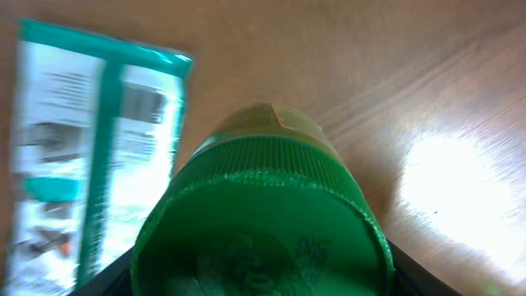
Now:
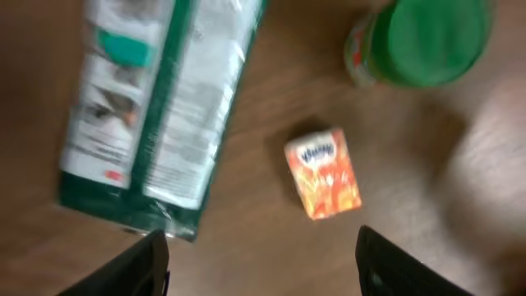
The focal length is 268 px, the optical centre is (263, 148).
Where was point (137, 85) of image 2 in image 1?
[70, 217]
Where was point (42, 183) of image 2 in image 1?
out of view
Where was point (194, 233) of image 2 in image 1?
out of view
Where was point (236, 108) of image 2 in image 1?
hidden
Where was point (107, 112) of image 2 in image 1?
[42, 248]
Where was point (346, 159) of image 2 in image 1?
hidden
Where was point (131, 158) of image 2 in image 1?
[73, 284]
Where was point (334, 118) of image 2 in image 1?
hidden
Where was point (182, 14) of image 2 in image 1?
[103, 148]
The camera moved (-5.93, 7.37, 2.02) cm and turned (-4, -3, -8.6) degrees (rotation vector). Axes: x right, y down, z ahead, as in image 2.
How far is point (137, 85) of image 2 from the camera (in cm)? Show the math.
In image 1: (70, 217)
Lens distortion: small
With the camera's turn undone = (70, 217) rotated by (4, 3, 8.6) degrees = (86, 168)
Shift in y = 168 − 85 = 83 px
Pixels from centre = 168 − 148 = 20 px
Depth = (focal length × move down − pixels from centre × move ahead) / shift = (268 × 7.37 − 20 × 2.02) / 83 = (1975.16 − 40.4) / 83 = 1934.76 / 83 = 23.3 cm
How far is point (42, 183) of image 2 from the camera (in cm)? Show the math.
In image 1: out of view, so can't triangulate
Depth ≈ 25.7 cm
